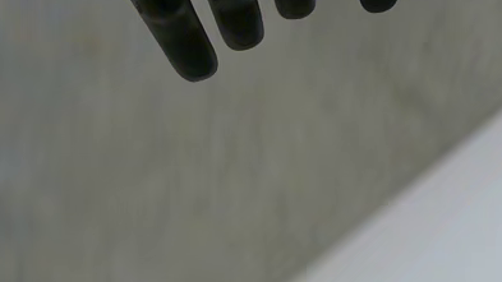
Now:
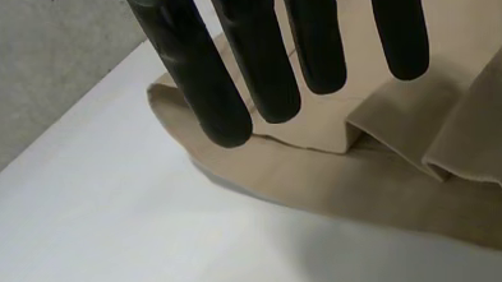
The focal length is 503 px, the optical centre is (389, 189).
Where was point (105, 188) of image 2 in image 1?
out of view
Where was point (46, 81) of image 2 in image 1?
[261, 274]
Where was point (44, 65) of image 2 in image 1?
[261, 262]
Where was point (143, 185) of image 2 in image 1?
out of view
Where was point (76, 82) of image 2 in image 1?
[283, 276]
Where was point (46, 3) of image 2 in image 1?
[274, 211]
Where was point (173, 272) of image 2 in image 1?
out of view
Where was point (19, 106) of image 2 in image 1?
out of view
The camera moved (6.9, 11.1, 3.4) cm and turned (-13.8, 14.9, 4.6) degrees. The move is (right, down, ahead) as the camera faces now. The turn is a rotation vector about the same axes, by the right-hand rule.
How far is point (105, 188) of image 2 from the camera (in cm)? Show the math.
In image 1: out of view, so can't triangulate
Estimated depth ~ 36.5 cm
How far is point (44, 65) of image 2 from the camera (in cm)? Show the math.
In image 1: (261, 262)
Lens distortion: small
Without the rotation = (261, 262) rotated by (13.8, -14.9, -4.6) degrees = (112, 158)
Shift in y = 158 - 65 = 93 px
Pixels from centre = 158 - 189 = -31 px
Depth = (focal length * move down - pixels from centre * move ahead) / shift = (503 * 11.1 - (-31) * 3.4) / 93 = (5583.3 - (-105.4)) / 93 = 5688.7 / 93 = 61.2 cm
